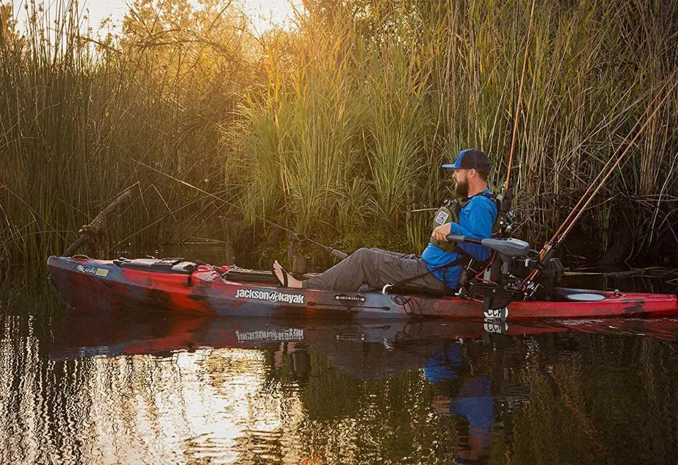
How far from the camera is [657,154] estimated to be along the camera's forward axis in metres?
10.3

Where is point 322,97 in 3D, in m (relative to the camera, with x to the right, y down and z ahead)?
(-0.19, -1.50, 9.95)

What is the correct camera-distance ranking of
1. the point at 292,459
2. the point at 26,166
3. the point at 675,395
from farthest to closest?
the point at 26,166
the point at 675,395
the point at 292,459

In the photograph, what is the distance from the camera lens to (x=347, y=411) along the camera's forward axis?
451cm

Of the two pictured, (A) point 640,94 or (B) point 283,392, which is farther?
(A) point 640,94

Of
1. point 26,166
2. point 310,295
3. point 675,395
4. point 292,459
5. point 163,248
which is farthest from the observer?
point 163,248

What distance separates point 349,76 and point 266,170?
4.97ft

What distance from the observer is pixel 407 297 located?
721 cm

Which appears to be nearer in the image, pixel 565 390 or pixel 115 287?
pixel 565 390

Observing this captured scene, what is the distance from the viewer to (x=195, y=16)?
60.0 feet

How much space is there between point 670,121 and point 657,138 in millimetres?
287

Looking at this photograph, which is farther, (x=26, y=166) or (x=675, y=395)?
(x=26, y=166)

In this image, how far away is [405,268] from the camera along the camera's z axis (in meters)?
7.20

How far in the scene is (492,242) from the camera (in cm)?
650

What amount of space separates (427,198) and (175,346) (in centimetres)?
473

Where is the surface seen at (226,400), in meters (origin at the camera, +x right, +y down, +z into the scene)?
(-0.59, 0.88, 4.71)

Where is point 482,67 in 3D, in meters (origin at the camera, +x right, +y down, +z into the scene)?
(1.53, -1.75, 9.48)

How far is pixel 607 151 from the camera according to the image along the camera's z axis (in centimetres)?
1006

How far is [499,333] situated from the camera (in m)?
6.70

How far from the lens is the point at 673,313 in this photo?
7.27 m

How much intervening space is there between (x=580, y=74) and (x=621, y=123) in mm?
806

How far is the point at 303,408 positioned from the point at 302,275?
2940 millimetres

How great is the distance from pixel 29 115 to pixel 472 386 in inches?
235
